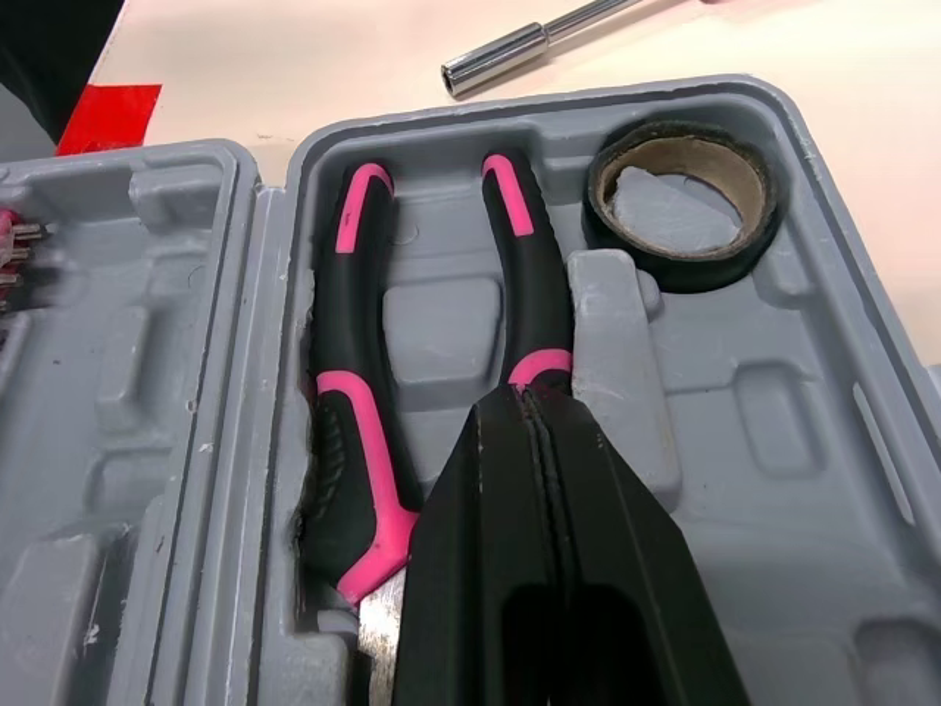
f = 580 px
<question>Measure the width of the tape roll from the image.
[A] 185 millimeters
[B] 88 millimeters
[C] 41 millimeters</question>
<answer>C</answer>
